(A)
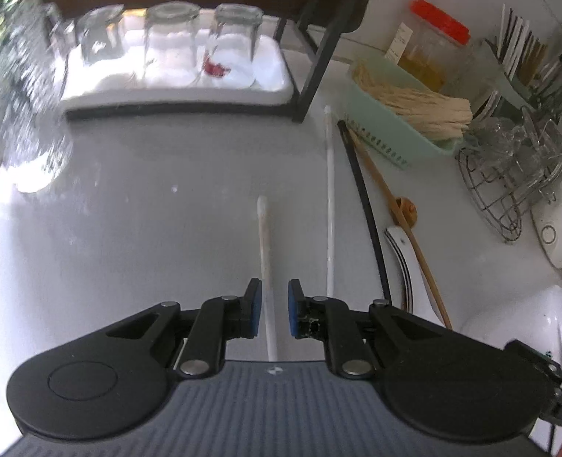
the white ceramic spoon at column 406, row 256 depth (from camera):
215 millimetres.
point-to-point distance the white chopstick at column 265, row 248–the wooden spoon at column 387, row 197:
132 millimetres.
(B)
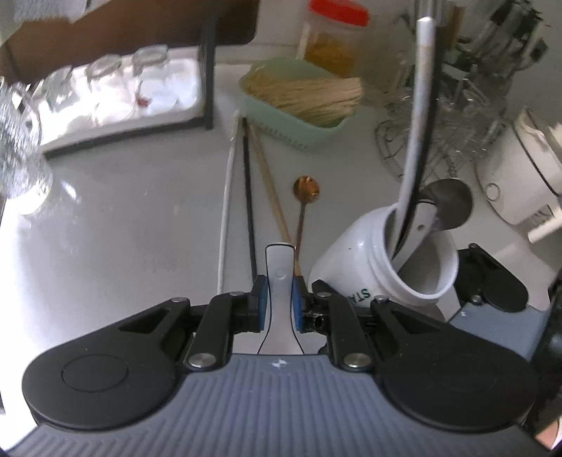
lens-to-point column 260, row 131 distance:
338 millimetres.
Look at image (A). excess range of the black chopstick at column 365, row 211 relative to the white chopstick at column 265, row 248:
41 millimetres.
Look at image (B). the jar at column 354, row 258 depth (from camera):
161 millimetres.
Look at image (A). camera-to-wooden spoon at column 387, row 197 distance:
251 millimetres.
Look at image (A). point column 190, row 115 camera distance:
239 millimetres.
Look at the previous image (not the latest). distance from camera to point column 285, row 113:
262 millimetres.
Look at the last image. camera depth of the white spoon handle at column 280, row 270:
142 millimetres.
